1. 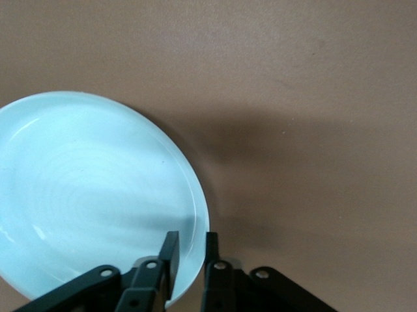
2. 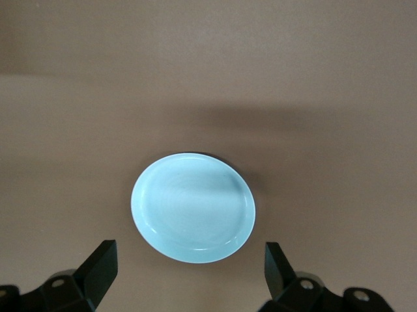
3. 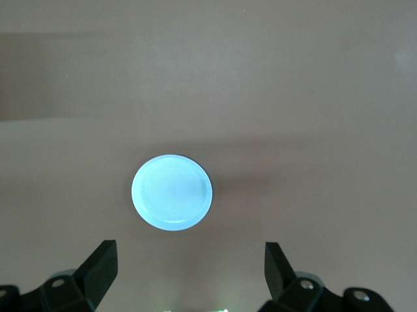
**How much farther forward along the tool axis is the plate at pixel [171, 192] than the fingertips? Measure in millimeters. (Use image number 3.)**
422 millimeters

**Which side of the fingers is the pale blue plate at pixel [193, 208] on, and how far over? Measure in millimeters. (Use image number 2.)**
13 millimeters left

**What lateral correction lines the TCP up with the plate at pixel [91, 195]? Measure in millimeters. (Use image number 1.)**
76 millimeters left

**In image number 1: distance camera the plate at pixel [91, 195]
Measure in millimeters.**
185 millimeters

